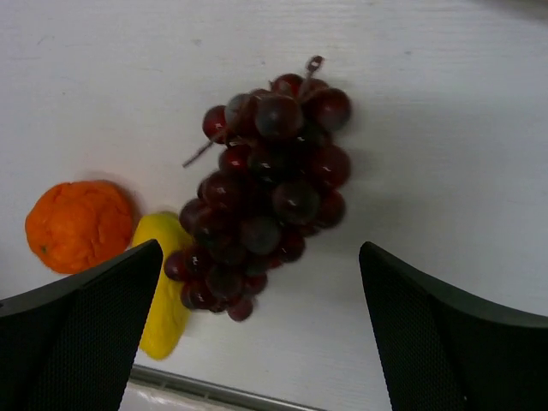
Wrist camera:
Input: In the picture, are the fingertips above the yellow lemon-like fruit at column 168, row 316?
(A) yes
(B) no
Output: A
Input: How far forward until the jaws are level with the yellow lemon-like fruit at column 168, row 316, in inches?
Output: 0.3 in
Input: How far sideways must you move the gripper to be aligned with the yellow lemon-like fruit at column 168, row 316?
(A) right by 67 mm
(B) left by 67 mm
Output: B
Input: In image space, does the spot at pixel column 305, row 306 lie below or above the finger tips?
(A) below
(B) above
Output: A
